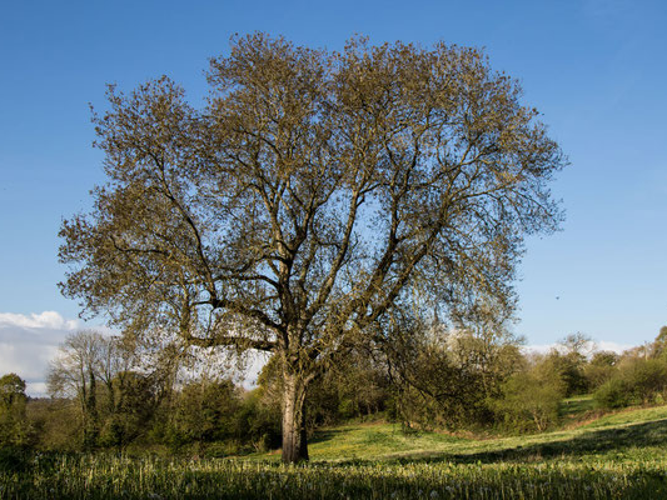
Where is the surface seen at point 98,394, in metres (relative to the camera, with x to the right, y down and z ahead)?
(-21.30, 13.10, 45.12)

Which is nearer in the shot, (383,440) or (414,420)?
(414,420)

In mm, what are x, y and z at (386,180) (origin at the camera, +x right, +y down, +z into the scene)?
(1732, -2283, 16030)

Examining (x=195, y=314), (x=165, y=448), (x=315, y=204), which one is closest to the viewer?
(x=195, y=314)

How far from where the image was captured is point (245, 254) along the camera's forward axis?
48.5 ft

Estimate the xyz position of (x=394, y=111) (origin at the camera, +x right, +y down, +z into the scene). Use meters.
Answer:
(1.99, -4.47, 15.78)

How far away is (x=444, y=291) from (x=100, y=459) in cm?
1030

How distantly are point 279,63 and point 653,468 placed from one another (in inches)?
588

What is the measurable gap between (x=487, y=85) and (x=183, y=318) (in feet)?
39.6

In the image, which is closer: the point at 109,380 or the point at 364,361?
the point at 364,361

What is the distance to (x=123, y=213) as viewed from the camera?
14.2 meters

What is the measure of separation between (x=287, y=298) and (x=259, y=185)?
13.2 ft

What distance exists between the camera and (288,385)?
1566cm

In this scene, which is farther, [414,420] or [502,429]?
[502,429]

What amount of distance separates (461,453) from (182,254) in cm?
1878

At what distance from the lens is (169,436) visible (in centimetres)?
3809

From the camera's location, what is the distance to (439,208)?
49.4 ft

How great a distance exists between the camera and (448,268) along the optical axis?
597 inches

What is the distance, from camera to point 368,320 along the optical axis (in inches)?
554

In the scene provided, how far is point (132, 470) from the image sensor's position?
26.3ft

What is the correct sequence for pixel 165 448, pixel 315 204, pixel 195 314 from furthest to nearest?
pixel 165 448 > pixel 315 204 > pixel 195 314

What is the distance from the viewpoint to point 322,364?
14315 mm

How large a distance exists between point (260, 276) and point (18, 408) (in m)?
46.0
